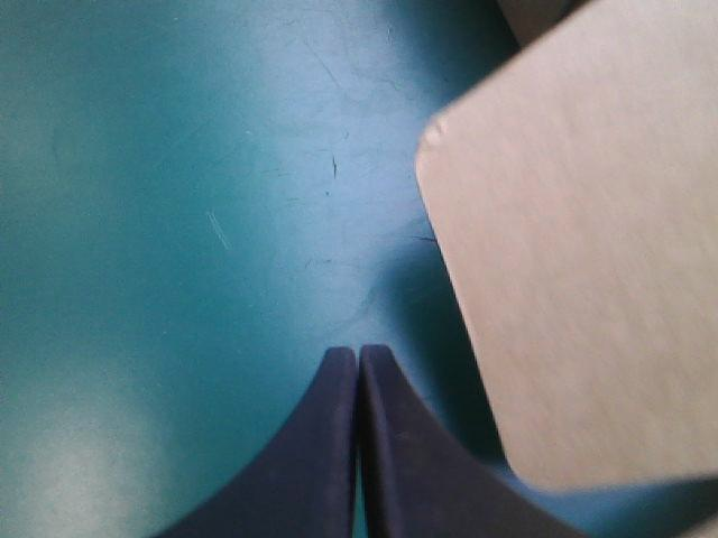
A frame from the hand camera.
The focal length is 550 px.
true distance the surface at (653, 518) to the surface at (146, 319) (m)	0.20
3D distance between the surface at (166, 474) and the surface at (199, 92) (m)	0.15
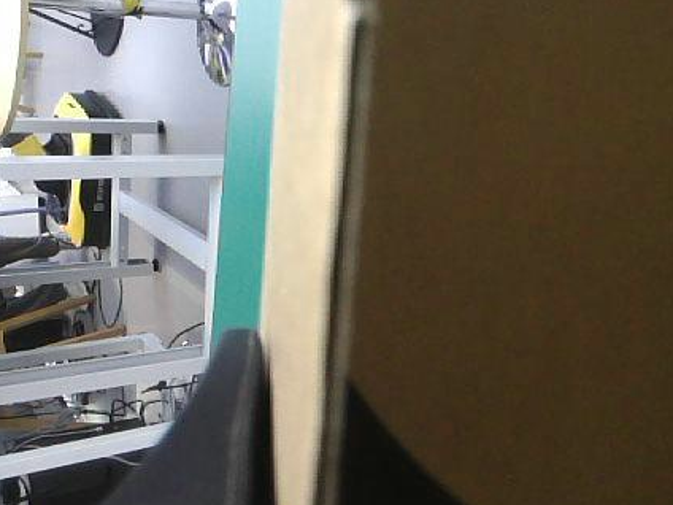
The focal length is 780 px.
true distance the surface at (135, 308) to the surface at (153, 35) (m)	1.06
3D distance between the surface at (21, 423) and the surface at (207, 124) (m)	1.25
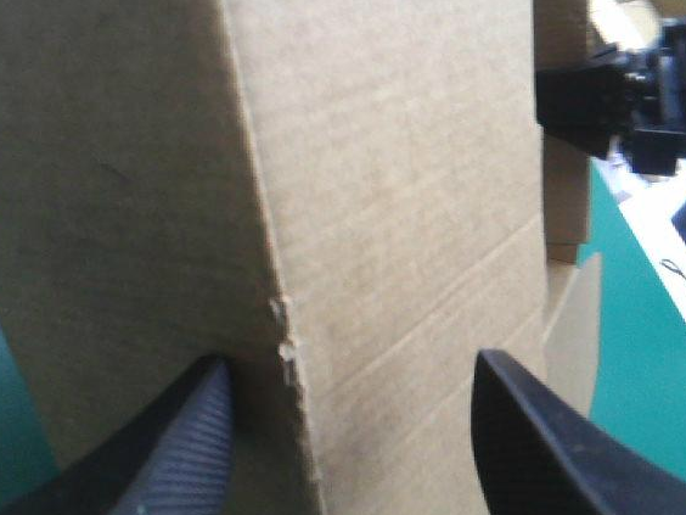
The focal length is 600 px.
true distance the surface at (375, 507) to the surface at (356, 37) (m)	0.10
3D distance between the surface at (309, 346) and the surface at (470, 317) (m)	0.07
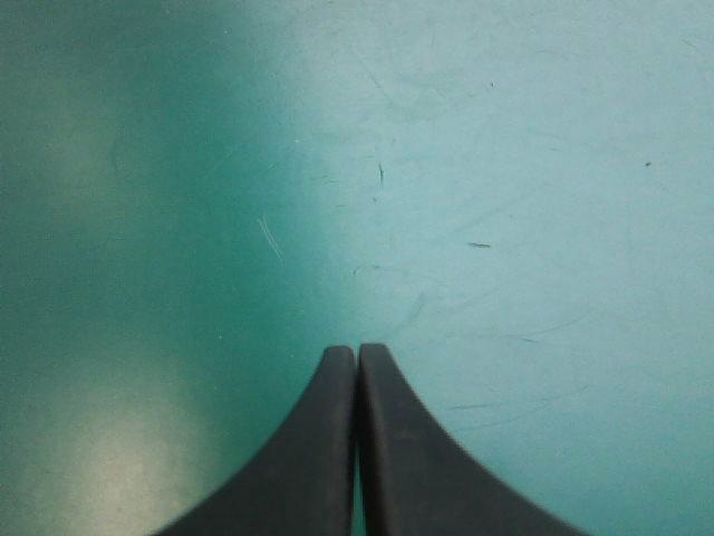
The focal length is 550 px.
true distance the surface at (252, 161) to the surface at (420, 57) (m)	0.09
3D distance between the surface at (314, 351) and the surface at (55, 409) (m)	0.10
